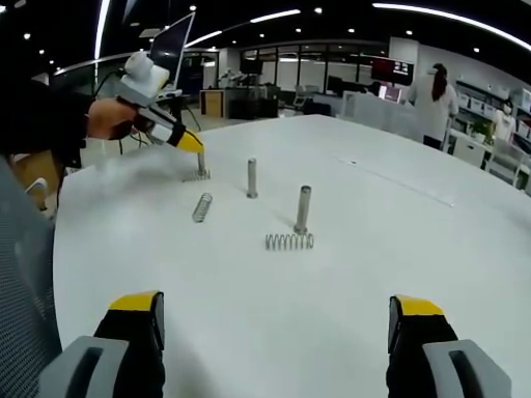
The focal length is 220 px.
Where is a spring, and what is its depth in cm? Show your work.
Position in the image: (289, 242)
Edges: (264, 242), (313, 242)
Span in the image = 313 - 264 = 49 px
Real span: about 5.5 cm
Depth = focal length * real span / span in the image = 220 * 5.5 / 49 = 24.7 cm
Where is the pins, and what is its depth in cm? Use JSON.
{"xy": [253, 178], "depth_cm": 31.5}
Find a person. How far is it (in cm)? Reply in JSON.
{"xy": [438, 94], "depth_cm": 150.4}
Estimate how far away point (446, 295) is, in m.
0.165
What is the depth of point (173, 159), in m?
0.466
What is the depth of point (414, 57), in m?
3.675
